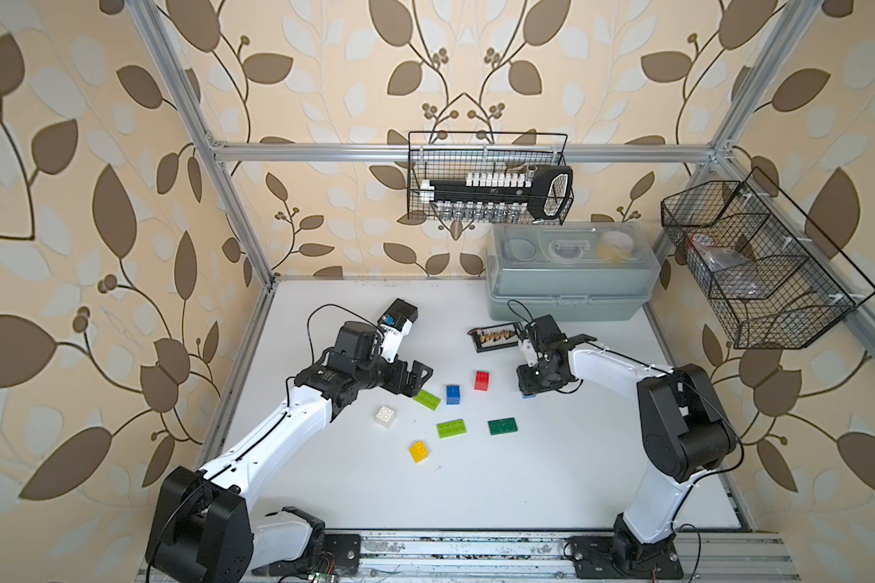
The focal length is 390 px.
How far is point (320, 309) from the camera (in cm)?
69.1
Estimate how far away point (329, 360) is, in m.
0.65
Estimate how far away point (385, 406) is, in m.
0.92
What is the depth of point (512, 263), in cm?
97.1
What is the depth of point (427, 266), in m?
1.23
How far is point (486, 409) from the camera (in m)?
0.95
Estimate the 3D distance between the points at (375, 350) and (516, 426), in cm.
43.5
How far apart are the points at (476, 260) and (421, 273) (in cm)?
17.9
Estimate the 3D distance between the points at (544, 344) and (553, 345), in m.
0.05
